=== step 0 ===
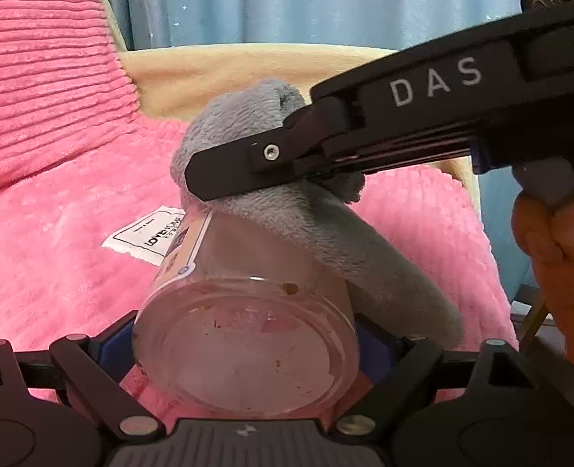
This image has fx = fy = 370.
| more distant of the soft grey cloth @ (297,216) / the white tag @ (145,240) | the white tag |
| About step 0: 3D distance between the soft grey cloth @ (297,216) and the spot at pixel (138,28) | 28.9 in |
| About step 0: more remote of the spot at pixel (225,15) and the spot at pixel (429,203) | the spot at pixel (225,15) |
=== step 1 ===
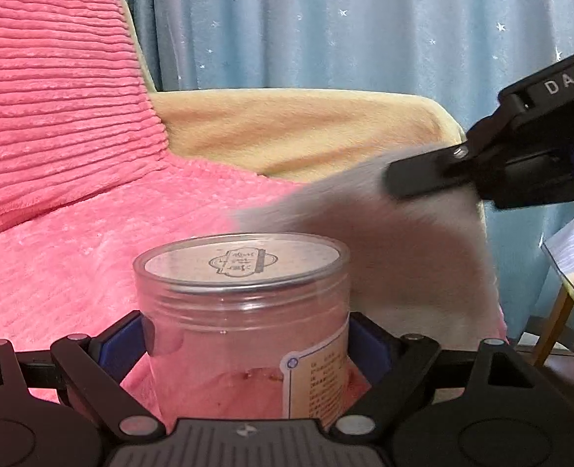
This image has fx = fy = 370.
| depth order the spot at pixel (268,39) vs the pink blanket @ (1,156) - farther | the spot at pixel (268,39) |
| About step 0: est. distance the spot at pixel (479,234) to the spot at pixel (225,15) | 26.0 in |
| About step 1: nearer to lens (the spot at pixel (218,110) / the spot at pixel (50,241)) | the spot at pixel (50,241) |
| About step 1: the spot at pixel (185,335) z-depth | 4.1 in |
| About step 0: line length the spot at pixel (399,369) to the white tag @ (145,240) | 8.9 in |
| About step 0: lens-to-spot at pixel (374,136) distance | 3.4 in |
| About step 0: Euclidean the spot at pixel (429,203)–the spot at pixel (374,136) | 12.4 in |
